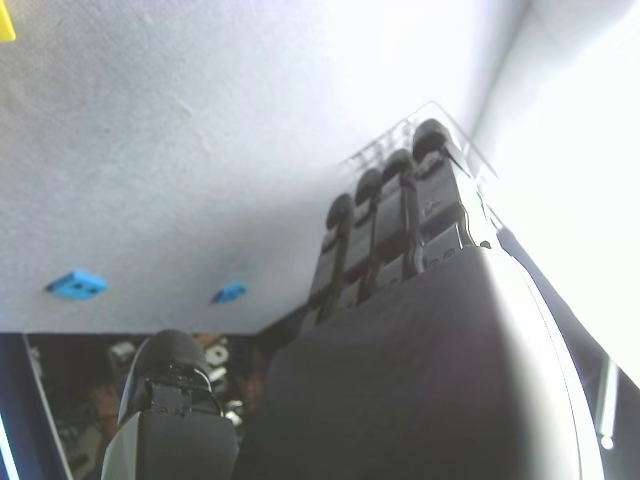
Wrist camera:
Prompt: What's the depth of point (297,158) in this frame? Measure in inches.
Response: 13.0

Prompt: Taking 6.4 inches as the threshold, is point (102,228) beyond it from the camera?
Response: yep

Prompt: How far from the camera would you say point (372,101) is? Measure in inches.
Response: 12.6

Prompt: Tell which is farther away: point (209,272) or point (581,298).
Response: point (581,298)

